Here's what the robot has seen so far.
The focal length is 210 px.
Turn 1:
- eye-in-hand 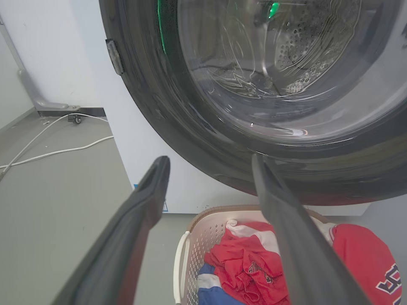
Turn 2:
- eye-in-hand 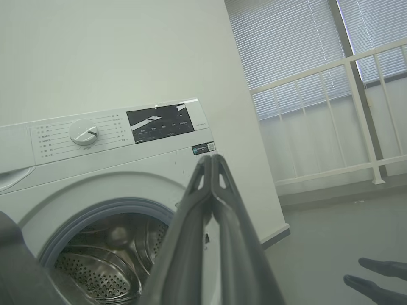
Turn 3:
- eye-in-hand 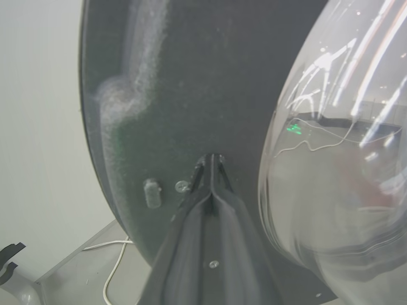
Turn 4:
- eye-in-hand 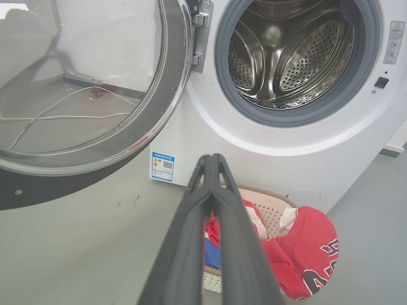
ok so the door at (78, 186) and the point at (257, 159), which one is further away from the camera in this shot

the point at (257, 159)

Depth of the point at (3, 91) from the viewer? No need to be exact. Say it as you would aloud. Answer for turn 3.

four hundred sixty millimetres

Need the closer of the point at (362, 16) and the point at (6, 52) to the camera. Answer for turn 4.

the point at (6, 52)

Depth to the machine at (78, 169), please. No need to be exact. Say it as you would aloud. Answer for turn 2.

four hundred fifty-eight millimetres

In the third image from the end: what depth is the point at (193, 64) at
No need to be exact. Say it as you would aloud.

one thousand one hundred eighty-one millimetres

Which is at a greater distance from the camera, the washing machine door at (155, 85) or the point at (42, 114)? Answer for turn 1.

the point at (42, 114)

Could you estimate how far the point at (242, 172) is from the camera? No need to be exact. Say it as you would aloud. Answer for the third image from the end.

one thousand three hundred one millimetres

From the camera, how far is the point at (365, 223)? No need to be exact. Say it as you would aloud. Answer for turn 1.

five hundred forty-nine millimetres

